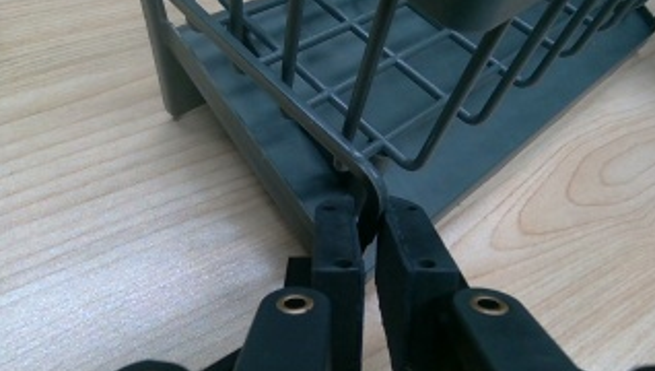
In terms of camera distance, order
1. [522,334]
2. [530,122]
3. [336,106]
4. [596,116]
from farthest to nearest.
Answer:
[596,116]
[530,122]
[336,106]
[522,334]

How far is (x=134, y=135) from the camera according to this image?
16.0 centimetres

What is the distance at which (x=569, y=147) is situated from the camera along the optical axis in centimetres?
19.7

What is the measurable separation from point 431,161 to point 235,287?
0.245ft

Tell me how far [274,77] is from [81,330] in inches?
3.48

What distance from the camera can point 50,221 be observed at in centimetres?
13.6

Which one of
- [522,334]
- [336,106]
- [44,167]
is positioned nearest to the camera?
[522,334]

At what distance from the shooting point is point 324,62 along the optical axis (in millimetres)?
141

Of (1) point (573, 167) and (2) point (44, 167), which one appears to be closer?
(2) point (44, 167)

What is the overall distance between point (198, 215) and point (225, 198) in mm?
11

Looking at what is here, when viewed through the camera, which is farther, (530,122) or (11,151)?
(530,122)

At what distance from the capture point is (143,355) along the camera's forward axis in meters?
0.119

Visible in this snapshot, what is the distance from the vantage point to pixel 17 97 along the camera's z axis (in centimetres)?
16.0

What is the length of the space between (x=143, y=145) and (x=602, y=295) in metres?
0.172

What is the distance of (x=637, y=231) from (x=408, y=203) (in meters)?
0.132

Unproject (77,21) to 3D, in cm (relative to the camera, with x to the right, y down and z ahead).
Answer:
(-10.5, -6.8, 18.8)

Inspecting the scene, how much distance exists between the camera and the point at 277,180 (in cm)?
11.6

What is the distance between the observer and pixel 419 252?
0.260ft

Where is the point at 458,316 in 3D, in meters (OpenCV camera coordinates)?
(0.020, 0.020, 0.066)

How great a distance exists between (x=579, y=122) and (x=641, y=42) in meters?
0.064

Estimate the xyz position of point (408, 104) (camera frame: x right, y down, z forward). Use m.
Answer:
(0.025, -0.025, 0.140)

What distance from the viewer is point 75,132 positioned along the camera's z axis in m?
0.156

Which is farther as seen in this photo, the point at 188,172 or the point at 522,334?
the point at 188,172
